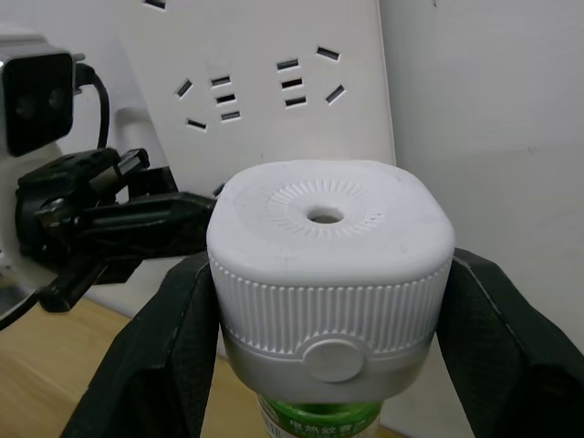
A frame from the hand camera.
A grasp on the mosquito repellent heater @ x=330, y=265 requires a jaw opening of about 0.049 m.
